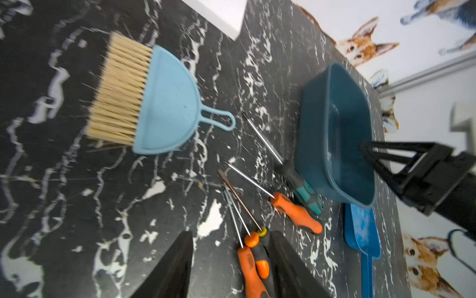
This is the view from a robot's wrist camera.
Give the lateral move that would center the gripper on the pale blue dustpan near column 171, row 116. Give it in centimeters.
Left by 7.1cm.

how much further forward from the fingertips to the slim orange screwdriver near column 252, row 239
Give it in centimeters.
7.5cm.

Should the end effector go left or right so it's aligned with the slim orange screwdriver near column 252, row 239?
Right.

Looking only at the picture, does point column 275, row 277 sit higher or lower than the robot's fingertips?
Lower.

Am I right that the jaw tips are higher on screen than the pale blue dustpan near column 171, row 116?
No.

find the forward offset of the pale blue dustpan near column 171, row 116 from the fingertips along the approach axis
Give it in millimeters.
125mm.

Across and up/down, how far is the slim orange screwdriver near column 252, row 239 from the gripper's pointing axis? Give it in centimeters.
Right by 2.4cm and down by 10.5cm.

